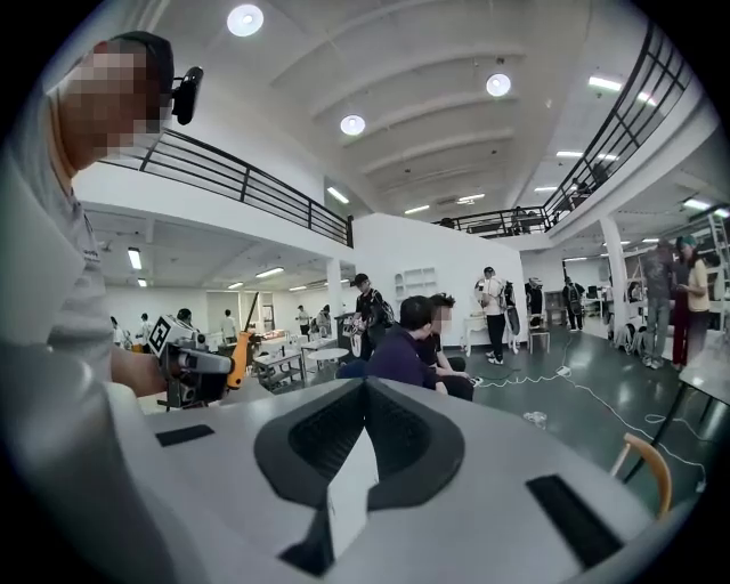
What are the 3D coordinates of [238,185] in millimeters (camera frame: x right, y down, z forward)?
(-1993, -1686, 2069)

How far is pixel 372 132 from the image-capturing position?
401.2cm

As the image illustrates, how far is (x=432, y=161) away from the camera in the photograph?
5065mm

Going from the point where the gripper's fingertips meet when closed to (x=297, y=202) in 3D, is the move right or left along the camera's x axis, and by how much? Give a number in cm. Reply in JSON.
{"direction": "left", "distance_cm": 140.0}

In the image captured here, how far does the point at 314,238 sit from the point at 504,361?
4181 millimetres

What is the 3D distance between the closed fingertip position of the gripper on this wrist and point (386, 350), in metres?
0.81

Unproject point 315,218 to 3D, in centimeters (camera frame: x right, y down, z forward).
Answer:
(-114.4, -167.2, 359.6)

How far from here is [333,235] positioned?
4.27 m

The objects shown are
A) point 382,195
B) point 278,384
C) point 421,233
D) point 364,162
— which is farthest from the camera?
point 382,195

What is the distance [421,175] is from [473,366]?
670.8cm

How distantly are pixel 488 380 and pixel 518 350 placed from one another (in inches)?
57.74

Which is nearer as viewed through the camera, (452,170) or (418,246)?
(418,246)

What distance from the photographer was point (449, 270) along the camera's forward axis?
3.48 metres

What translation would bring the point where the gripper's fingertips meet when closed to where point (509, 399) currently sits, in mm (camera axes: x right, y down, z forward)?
(1548, 1101, 1257)

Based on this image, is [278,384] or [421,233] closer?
[278,384]

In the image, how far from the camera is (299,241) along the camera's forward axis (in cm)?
296.8

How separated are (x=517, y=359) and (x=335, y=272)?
396.9 centimetres

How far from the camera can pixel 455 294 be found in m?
3.41

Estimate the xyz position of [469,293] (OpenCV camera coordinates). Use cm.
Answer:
(214.7, 1.3, 329.2)

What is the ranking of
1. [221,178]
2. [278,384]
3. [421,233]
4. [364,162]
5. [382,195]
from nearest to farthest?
[221,178] → [278,384] → [421,233] → [364,162] → [382,195]

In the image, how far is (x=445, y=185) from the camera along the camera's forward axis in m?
6.21

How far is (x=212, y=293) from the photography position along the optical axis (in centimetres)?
510.8

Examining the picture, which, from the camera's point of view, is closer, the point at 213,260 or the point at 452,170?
the point at 213,260

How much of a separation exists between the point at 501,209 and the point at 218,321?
40.481ft

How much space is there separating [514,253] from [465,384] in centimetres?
339.6

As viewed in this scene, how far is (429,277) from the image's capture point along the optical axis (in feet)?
11.98

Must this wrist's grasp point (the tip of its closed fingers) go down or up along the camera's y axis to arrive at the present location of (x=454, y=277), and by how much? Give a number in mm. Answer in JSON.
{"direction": "up", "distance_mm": 380}
